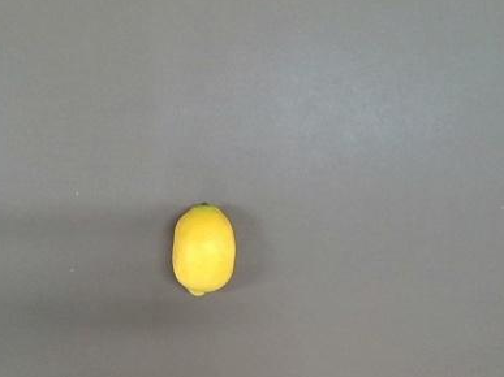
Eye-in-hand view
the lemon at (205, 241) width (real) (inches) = 2
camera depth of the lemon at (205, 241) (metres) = 0.47
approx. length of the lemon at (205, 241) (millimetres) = 88
